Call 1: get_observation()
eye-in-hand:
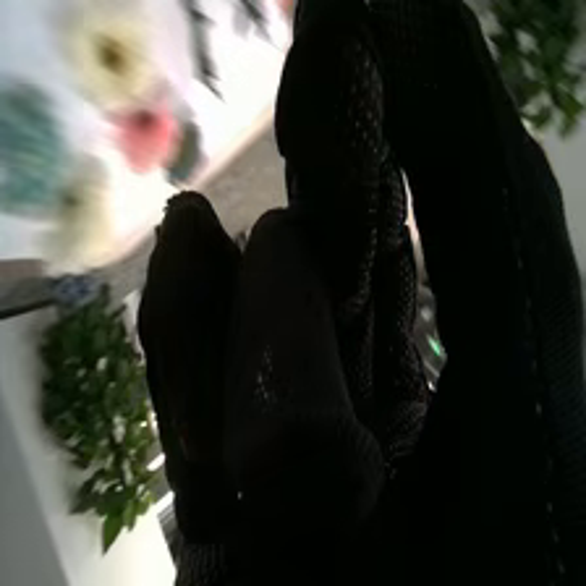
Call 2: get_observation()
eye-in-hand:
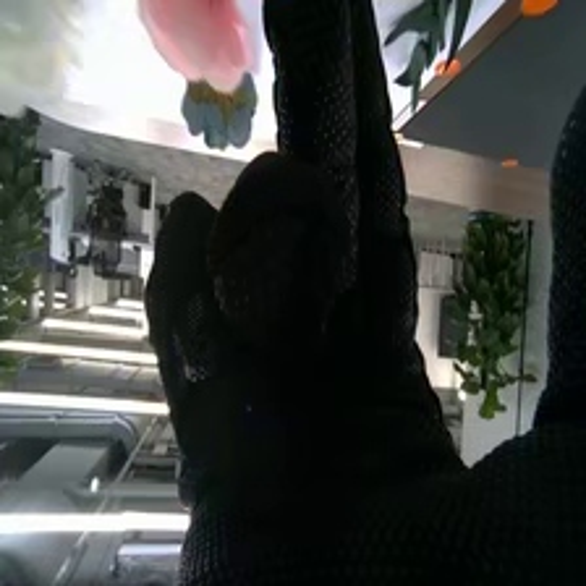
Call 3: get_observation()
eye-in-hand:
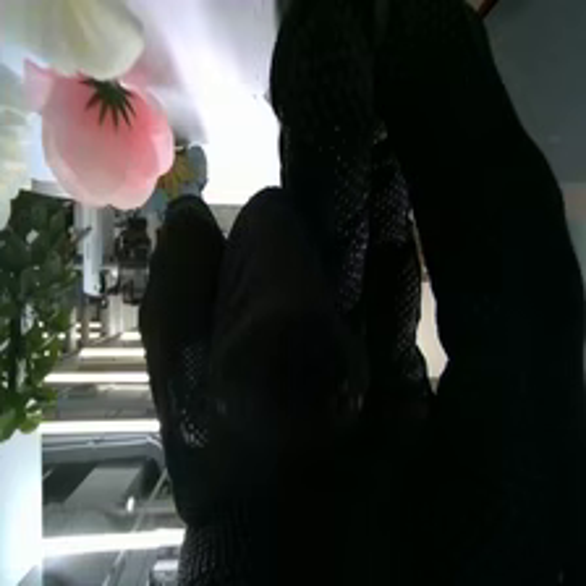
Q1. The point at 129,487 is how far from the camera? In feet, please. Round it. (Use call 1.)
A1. 8ft

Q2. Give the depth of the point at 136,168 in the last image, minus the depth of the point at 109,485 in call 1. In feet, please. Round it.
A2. -7ft

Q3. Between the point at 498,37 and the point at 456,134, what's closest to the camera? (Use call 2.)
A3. the point at 498,37

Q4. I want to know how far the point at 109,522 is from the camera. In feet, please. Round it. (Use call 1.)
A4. 8ft

